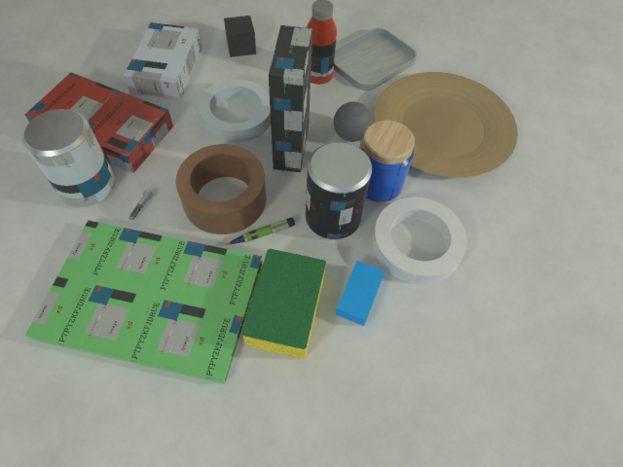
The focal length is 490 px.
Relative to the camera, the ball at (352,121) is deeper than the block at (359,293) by 102 millimetres.
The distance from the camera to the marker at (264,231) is 621 millimetres.
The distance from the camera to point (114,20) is 847 millimetres.
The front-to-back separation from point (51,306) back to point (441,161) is 140 millimetres.
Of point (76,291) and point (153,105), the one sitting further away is point (153,105).
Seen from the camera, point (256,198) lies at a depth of 606 millimetres.
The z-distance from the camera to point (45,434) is 498 millimetres.
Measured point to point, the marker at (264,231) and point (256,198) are 43 millimetres apart.
